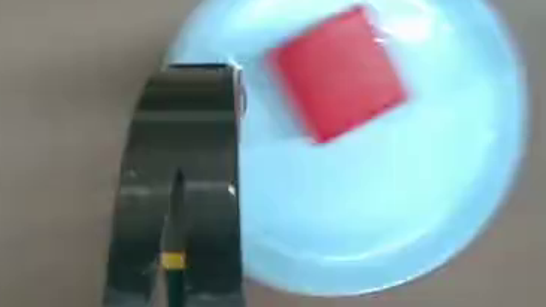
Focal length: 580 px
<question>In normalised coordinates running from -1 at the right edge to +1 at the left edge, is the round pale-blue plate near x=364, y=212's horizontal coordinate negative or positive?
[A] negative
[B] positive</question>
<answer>[A] negative</answer>
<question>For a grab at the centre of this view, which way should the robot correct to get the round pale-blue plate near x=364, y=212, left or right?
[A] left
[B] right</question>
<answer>[B] right</answer>
